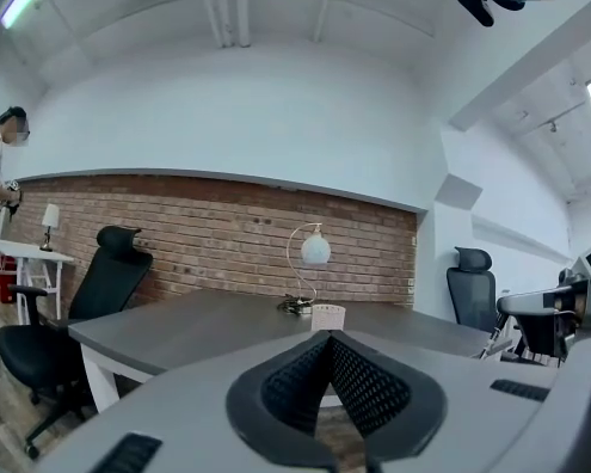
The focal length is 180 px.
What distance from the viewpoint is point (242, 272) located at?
1.070m

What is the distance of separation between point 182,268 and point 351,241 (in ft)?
3.578

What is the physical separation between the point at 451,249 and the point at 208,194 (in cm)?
169.7

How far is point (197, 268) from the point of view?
3.476ft

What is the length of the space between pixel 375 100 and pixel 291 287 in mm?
1604

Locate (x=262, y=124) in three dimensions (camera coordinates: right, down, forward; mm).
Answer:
(-240, -734, 1095)

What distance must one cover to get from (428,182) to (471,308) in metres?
0.928

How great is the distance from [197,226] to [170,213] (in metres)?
0.230

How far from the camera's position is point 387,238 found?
1161 millimetres

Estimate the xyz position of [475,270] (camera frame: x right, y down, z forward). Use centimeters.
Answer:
(117.0, 22.9, 81.8)

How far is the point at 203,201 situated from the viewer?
1130 millimetres

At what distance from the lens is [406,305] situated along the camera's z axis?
1.090 m

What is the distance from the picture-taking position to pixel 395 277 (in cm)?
111.9

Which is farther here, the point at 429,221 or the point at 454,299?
the point at 429,221

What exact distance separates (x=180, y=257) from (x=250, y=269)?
17.78 inches

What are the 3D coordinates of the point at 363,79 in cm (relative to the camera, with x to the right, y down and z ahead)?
(55.2, -143.3, 124.2)

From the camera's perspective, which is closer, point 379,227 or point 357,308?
point 357,308

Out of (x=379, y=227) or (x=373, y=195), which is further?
(x=379, y=227)

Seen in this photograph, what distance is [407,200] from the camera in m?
1.070

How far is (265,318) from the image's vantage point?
0.644 metres

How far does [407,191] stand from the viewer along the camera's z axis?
108.1 cm
